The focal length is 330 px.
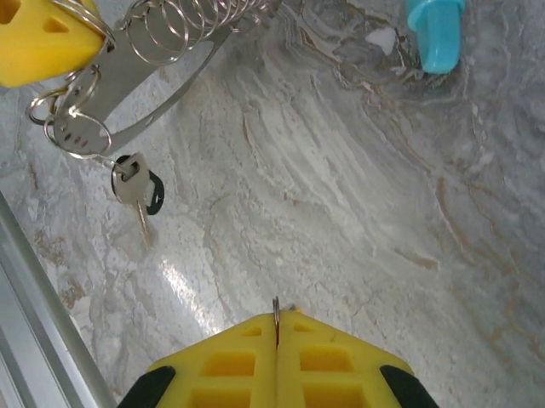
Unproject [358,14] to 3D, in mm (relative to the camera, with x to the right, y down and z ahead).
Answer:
(60, -136, 234)

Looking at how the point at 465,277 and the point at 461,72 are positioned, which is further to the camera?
the point at 461,72

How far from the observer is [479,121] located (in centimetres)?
19.6

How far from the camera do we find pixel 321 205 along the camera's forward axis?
20.7 cm

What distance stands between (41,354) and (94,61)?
22.2 centimetres

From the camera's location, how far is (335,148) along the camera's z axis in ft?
0.702

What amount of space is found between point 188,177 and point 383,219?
13.4 centimetres

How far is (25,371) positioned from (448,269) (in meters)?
0.288

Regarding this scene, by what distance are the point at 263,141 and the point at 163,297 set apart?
124mm

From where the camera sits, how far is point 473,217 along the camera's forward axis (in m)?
0.184

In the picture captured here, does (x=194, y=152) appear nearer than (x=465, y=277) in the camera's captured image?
No

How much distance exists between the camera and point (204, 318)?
0.682 feet

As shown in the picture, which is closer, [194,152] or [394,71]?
[394,71]

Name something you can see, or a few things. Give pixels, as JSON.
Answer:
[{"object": "dark-headed key", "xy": [136, 189]}]

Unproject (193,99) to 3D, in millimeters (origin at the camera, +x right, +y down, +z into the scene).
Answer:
(-61, -79, 251)

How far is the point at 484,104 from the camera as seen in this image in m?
0.198

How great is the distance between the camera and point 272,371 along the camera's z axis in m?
0.062

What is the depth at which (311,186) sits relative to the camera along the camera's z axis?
8.35 inches
